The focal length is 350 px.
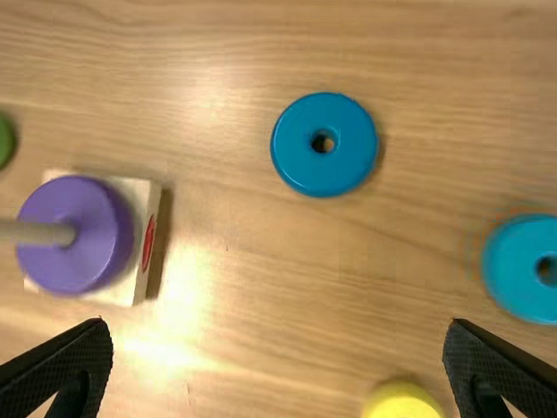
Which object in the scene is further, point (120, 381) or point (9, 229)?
point (120, 381)

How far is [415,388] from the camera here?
0.674 ft

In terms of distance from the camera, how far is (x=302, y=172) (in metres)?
0.215

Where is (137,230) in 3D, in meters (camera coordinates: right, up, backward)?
(-0.092, -0.014, -0.226)

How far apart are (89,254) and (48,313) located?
3.46 inches

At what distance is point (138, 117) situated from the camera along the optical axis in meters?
0.256

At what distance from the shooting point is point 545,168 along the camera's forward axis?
8.41 inches

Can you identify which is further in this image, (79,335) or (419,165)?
(419,165)

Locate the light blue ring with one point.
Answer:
[531,268]

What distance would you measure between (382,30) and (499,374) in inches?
8.98

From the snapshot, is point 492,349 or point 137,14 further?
point 137,14

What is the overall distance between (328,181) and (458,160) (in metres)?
0.086

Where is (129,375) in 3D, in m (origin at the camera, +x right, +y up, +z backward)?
(-0.105, -0.117, -0.240)

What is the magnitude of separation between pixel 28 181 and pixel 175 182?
0.122 m

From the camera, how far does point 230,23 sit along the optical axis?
0.826ft

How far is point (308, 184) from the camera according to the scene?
214 mm

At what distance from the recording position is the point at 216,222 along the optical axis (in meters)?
0.241

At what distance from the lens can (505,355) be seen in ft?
0.227
